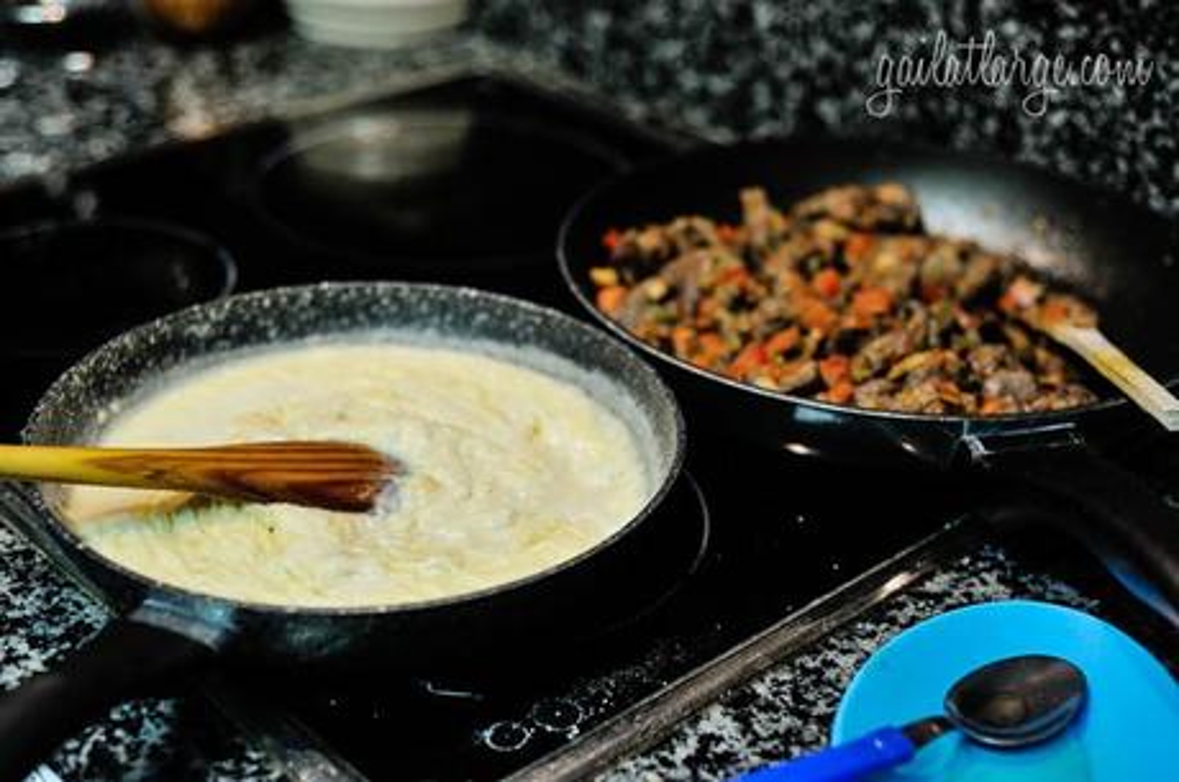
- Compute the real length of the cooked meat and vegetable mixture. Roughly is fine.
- About 221 millimetres.
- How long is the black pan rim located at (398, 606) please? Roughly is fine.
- About 231 millimetres.
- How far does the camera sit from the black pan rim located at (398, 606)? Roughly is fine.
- About 773 millimetres.
